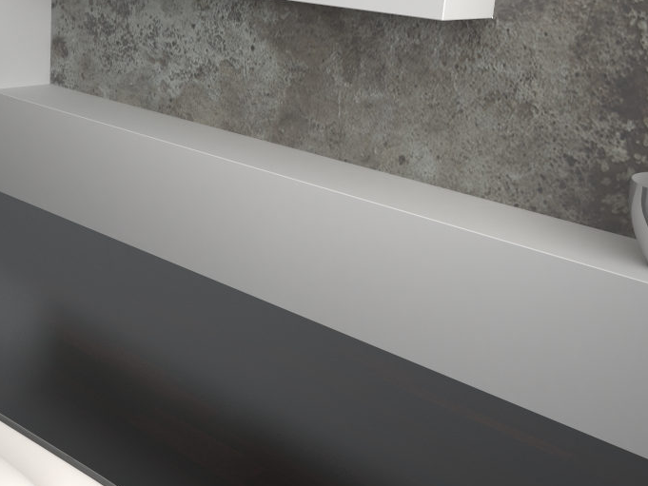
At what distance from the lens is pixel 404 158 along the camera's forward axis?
2.42 m

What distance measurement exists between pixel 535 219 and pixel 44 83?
207 cm

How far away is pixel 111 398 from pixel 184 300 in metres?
0.55

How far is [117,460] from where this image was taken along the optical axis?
67.1 inches

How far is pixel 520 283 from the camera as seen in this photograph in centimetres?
200

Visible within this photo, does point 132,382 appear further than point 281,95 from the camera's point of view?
No

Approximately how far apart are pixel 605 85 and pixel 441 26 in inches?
18.2

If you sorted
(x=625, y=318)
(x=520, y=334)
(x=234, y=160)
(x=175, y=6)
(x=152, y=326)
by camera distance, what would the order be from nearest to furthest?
(x=625, y=318)
(x=520, y=334)
(x=152, y=326)
(x=234, y=160)
(x=175, y=6)

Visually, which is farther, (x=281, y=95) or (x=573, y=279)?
(x=281, y=95)

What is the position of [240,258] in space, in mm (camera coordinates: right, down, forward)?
(-249, 44, 2501)

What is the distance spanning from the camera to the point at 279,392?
79.3 inches

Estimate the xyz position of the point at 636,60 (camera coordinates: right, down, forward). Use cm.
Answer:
(74, -43, 200)

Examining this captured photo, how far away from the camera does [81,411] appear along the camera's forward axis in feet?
6.06

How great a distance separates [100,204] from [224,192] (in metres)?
0.58

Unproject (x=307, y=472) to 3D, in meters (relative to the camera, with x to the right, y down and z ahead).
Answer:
(-0.03, 0.45, 1.74)

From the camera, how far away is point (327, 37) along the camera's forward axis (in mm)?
2473

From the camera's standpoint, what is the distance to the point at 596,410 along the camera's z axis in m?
1.97

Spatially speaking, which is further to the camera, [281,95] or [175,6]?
[175,6]

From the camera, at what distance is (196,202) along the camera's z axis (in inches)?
101

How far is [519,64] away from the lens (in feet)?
7.08

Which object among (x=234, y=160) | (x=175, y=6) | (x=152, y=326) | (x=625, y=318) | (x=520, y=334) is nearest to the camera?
(x=625, y=318)

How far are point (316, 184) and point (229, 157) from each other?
1.07ft

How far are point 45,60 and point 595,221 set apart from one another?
2.20 m
